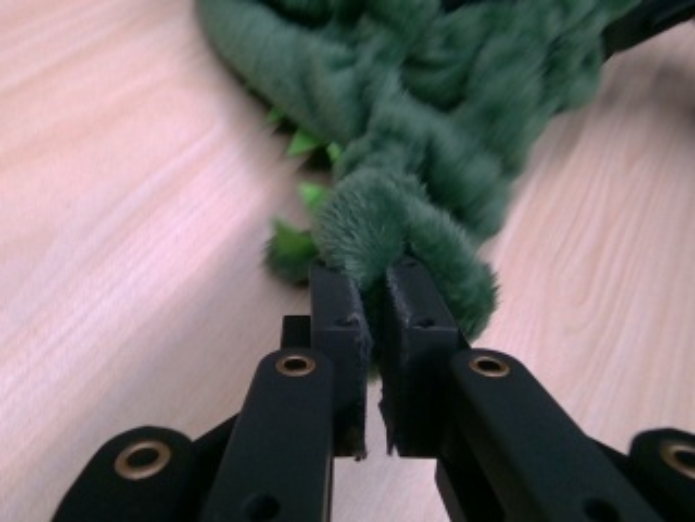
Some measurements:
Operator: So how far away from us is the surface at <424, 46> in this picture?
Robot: 6.6 inches
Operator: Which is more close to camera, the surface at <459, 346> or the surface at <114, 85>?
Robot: The surface at <459, 346>
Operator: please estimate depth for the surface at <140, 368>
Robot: 5.3 inches
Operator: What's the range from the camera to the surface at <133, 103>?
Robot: 6.9 inches
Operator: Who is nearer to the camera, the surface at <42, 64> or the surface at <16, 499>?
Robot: The surface at <16, 499>
